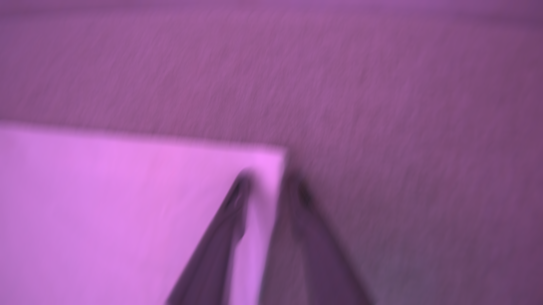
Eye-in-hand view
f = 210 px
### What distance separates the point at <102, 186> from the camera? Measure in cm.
12 centimetres

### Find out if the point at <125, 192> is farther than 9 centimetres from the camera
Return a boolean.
true

